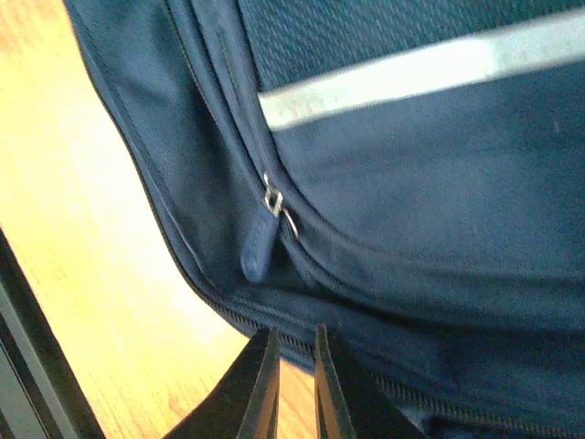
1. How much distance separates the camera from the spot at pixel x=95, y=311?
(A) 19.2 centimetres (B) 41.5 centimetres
(A) 19.2 centimetres
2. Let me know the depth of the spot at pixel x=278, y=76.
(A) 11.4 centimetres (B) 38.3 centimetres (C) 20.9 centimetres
(A) 11.4 centimetres
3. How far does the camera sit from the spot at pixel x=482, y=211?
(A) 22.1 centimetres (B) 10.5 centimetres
(B) 10.5 centimetres
